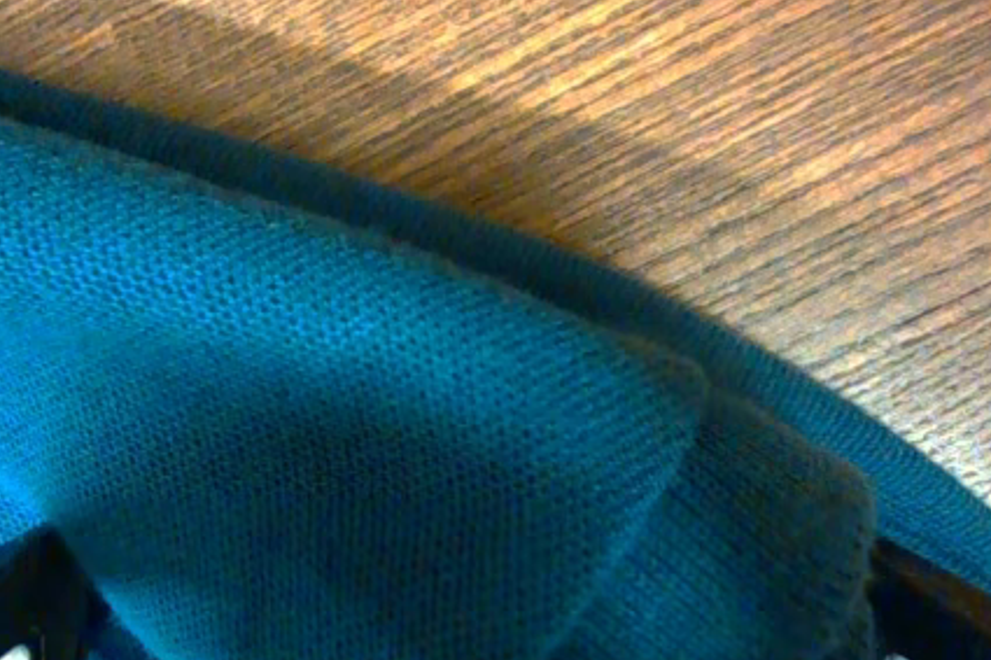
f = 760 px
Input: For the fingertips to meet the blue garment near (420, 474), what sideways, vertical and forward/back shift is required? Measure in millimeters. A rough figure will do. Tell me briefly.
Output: Should be 5 millimetres left, 22 millimetres up and 10 millimetres back.
